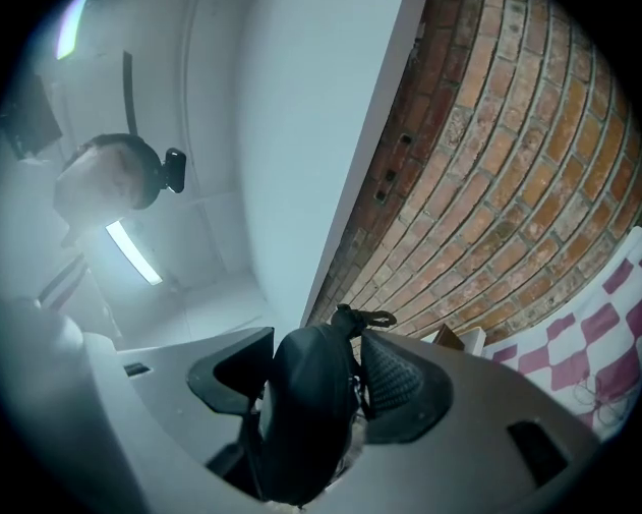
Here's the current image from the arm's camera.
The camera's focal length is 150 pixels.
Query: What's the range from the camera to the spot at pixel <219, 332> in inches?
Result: 82.5
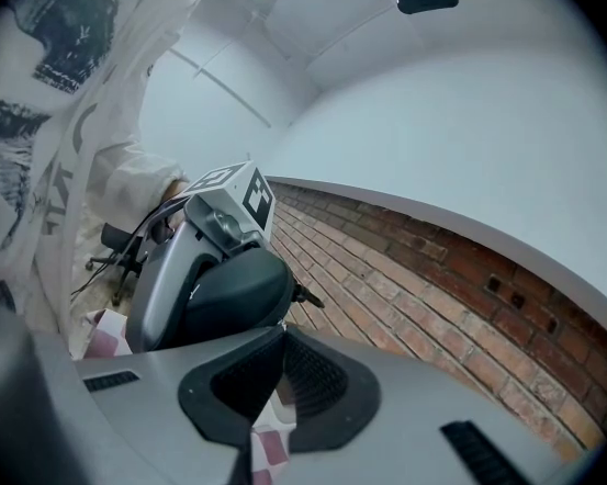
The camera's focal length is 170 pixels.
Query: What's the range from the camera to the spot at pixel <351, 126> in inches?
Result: 34.2
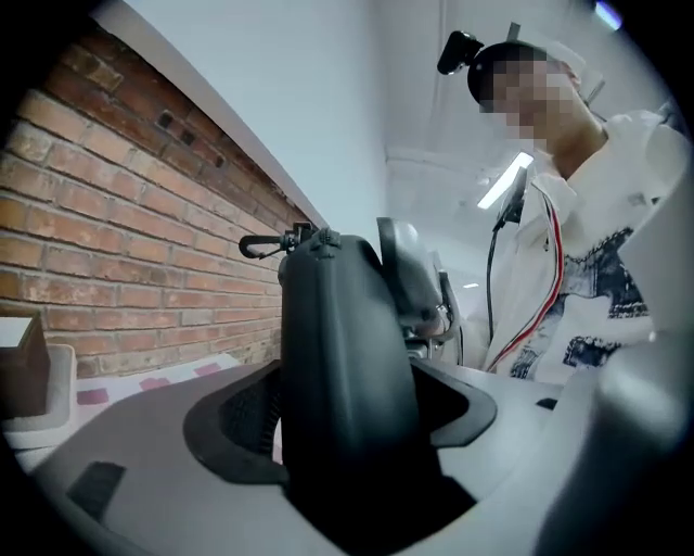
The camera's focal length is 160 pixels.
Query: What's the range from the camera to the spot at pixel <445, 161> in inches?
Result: 56.6
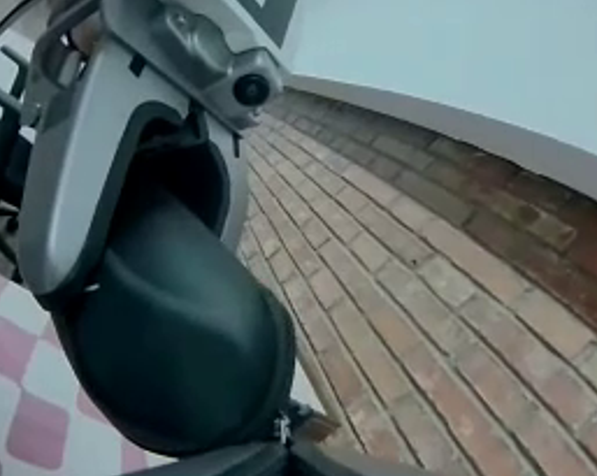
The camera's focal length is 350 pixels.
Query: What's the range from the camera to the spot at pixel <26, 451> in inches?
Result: 10.7
